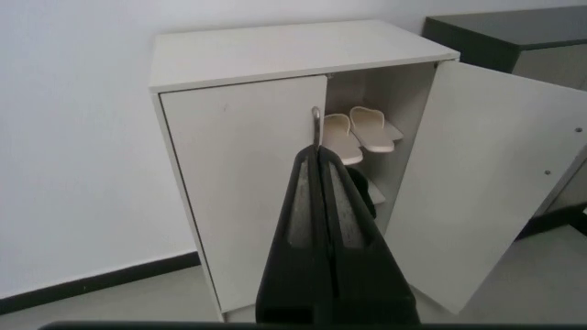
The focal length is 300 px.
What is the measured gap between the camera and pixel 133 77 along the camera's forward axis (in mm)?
711

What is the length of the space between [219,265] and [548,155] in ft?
2.350

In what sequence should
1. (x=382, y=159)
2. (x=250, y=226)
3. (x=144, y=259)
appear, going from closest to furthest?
1. (x=250, y=226)
2. (x=382, y=159)
3. (x=144, y=259)

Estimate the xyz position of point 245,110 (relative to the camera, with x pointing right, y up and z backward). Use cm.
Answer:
(-7.6, 9.5, -48.9)

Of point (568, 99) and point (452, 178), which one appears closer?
point (568, 99)

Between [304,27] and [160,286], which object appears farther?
[160,286]

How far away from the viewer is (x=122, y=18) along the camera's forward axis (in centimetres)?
63.9

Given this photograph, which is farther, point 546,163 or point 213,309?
point 213,309

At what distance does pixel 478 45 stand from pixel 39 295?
60.23 inches

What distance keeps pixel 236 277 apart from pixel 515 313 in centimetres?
108.4

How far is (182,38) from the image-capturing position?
0.632 metres

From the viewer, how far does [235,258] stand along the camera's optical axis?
0.718 metres

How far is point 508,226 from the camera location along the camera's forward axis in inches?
25.80

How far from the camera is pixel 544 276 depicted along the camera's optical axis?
4.064 ft

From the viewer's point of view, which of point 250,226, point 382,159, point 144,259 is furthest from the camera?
point 144,259

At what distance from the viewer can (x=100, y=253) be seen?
39.32 inches

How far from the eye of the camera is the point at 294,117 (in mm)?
528

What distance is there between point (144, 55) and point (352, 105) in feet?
1.957

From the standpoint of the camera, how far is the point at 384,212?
3.064 feet

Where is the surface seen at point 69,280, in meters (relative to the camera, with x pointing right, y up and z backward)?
(-0.769, -0.387, -1.023)

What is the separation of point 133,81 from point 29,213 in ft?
1.656

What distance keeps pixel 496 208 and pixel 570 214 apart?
1.220 metres

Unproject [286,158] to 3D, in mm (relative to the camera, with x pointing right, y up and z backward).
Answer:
(-10, 20, -576)
